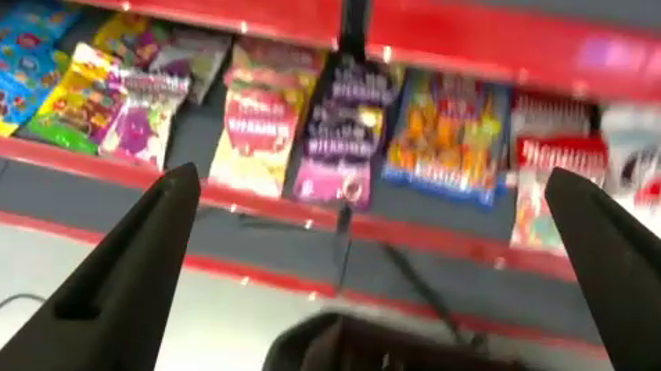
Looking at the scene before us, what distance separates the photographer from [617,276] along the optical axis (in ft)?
0.31

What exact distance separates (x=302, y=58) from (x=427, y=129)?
22.6 cm

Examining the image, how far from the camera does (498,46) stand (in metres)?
0.27

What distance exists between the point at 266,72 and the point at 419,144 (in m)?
0.26

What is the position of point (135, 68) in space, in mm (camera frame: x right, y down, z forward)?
(-306, -182, 723)

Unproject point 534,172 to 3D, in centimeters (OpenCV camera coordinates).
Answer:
(28.2, -1.8, 62.8)

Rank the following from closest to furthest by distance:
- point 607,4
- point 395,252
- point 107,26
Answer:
point 607,4
point 107,26
point 395,252

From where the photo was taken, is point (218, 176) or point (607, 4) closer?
point (607, 4)

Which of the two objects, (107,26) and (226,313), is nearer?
(107,26)

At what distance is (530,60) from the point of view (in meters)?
0.27

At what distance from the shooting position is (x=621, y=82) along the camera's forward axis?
10.51 inches

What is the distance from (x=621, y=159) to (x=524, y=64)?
453 mm

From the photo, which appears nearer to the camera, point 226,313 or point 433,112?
point 433,112

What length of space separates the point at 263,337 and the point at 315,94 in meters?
0.65

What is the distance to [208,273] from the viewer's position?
1121 mm

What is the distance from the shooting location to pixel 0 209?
1.07m

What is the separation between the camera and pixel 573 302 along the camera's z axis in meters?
0.97

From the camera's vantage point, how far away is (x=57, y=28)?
0.77m

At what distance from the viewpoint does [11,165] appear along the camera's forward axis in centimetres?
110.4

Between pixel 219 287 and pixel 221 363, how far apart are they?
179 millimetres

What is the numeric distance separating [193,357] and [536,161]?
0.89 meters

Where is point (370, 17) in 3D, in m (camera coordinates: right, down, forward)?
(0.024, -0.101, 0.277)

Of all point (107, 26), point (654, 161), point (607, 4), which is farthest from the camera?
point (107, 26)
